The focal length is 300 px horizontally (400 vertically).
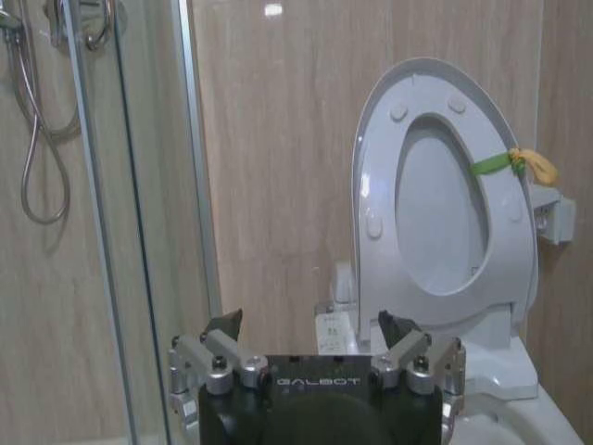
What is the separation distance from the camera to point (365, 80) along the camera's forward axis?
0.92 metres

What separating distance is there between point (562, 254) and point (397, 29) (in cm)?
72.1

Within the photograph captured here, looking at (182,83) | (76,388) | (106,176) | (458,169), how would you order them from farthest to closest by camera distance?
(76,388)
(182,83)
(458,169)
(106,176)

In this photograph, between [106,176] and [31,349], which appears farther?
[31,349]

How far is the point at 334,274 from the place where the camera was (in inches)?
34.59

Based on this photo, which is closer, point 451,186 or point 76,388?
point 451,186

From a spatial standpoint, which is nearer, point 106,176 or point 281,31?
point 106,176

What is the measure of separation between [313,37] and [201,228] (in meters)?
0.57

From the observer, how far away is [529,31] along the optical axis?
87.4cm

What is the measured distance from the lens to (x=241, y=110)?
36.81 inches

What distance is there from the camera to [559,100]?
0.87 meters

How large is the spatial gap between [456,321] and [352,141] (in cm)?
49.4

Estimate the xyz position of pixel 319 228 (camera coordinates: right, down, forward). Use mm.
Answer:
(59, 7, 965)

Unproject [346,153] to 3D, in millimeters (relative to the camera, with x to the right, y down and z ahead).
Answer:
(145, -170, 942)

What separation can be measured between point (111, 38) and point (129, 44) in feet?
0.18

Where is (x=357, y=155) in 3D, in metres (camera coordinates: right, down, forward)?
(0.128, -0.120, 0.682)

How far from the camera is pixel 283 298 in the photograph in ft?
3.21

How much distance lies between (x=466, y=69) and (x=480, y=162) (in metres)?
0.37

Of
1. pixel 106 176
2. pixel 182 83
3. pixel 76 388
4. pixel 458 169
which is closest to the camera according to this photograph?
pixel 106 176

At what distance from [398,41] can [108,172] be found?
0.82m

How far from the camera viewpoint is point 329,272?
0.98 m

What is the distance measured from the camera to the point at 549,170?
2.038 ft

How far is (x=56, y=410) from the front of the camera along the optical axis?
1.01m
